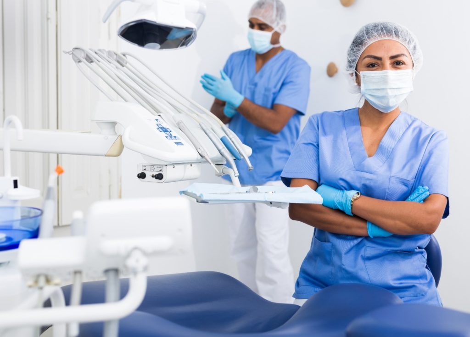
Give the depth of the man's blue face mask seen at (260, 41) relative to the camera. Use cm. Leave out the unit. 327.4
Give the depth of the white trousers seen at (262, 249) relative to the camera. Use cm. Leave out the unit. 333.4
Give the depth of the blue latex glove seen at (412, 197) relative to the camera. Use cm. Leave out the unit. 215.7
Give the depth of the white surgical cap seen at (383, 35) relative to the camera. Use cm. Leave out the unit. 227.4
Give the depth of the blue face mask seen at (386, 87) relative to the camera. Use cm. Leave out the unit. 223.7
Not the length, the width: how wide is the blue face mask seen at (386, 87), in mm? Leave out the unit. 151
